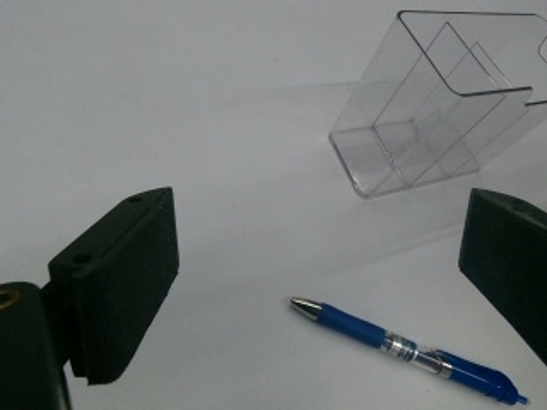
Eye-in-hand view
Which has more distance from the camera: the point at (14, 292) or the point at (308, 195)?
the point at (308, 195)

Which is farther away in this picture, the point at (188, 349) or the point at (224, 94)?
the point at (224, 94)

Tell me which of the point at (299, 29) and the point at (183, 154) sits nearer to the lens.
the point at (183, 154)

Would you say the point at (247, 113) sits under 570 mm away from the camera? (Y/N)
Y

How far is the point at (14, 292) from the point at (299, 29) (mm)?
319 mm

